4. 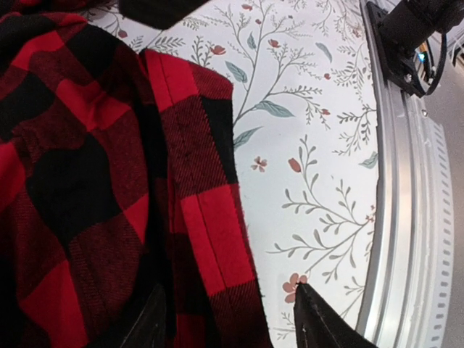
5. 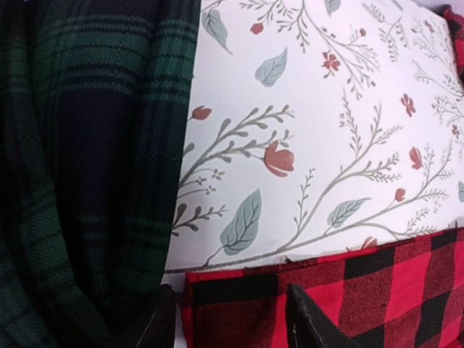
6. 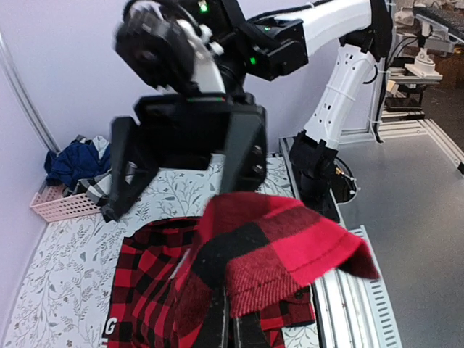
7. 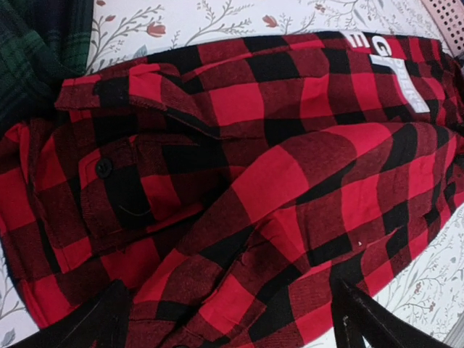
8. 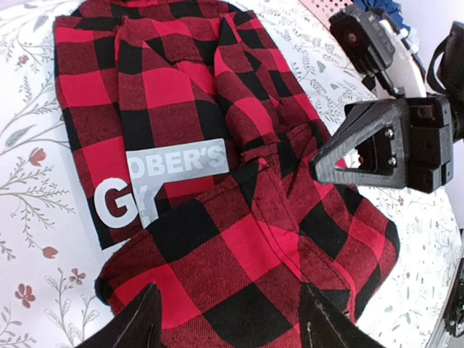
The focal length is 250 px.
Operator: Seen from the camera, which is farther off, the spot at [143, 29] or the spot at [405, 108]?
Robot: the spot at [143, 29]
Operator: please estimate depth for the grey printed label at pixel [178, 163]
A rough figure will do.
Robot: 18 cm
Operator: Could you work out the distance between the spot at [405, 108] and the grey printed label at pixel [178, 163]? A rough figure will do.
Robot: 17 cm
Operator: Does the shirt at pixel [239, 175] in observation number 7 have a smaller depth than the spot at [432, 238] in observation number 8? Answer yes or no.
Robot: yes
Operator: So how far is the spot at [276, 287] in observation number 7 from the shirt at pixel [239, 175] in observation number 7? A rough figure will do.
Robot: 8 cm
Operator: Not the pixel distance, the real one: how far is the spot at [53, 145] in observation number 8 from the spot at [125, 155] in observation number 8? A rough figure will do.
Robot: 7 cm
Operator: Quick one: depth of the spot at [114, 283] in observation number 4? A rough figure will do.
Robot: 8 cm
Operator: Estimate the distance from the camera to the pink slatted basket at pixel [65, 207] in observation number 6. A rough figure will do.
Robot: 57 cm
